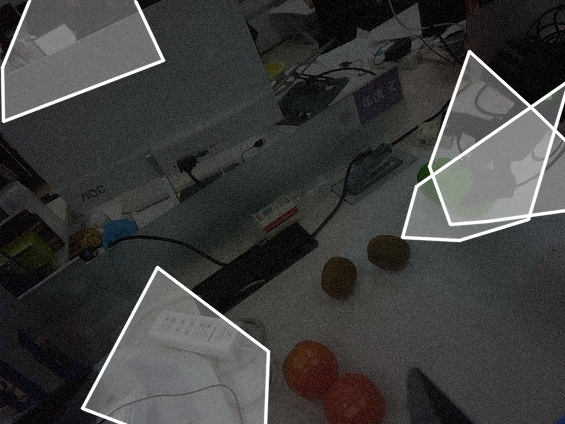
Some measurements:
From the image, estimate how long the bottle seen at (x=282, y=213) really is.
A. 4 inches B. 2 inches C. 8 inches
C

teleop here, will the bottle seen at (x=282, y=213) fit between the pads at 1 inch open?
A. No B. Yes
A

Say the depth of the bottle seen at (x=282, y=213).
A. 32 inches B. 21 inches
A

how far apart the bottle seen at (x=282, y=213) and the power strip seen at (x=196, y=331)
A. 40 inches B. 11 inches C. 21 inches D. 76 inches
B

